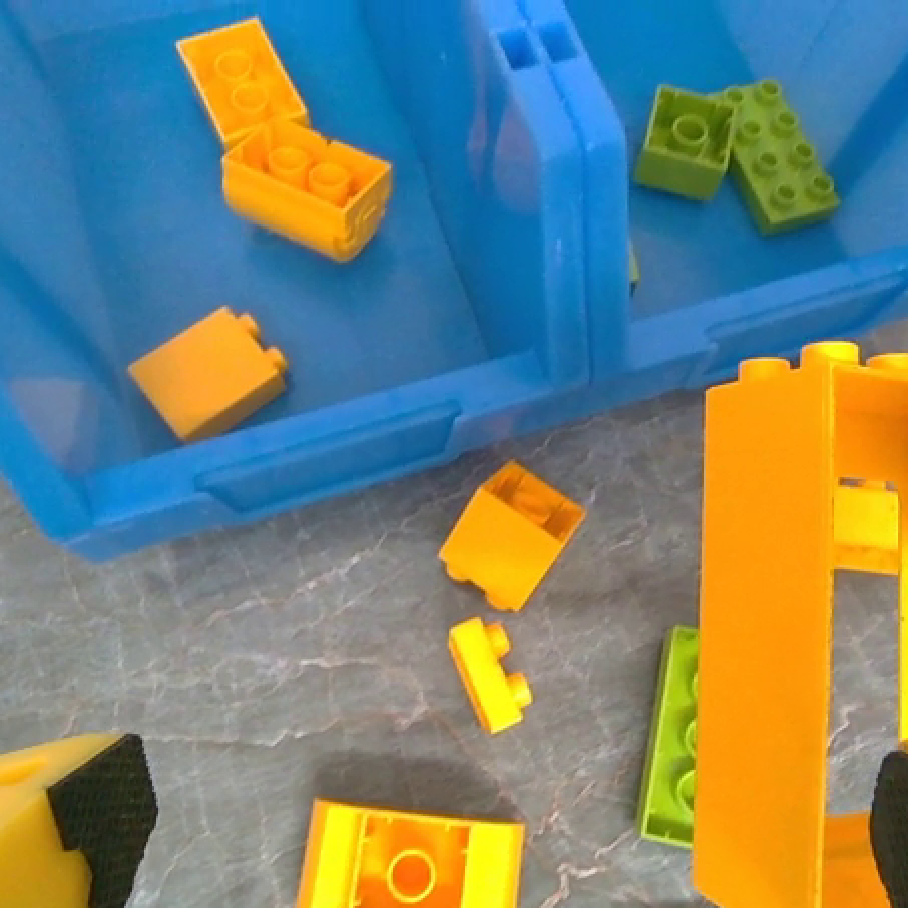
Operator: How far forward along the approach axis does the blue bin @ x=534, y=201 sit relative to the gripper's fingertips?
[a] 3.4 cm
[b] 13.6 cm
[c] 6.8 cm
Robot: [b] 13.6 cm
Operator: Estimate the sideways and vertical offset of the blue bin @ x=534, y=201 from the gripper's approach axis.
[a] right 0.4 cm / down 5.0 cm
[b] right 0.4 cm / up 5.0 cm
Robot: [b] right 0.4 cm / up 5.0 cm
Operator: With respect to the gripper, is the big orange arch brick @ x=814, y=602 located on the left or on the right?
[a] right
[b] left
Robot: [a] right
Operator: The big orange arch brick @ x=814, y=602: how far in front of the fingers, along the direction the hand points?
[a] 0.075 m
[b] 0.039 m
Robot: [b] 0.039 m
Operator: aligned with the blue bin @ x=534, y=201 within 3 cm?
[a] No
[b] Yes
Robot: [a] No
